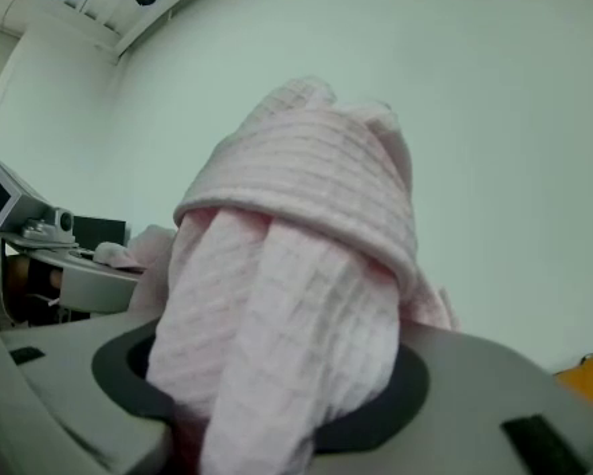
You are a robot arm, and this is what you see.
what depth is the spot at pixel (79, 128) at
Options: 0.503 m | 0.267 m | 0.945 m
0.945 m
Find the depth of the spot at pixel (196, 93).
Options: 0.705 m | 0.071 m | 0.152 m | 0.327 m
0.705 m
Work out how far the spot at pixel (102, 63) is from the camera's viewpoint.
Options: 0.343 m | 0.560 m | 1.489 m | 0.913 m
0.913 m
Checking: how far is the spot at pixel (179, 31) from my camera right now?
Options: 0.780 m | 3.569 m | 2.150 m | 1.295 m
0.780 m
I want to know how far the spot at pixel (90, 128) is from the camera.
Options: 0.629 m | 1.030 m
1.030 m
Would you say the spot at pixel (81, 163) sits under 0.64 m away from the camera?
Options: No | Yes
No
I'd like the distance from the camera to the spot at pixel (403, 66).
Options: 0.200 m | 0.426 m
0.426 m
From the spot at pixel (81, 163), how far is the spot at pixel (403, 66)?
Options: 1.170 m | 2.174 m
2.174 m
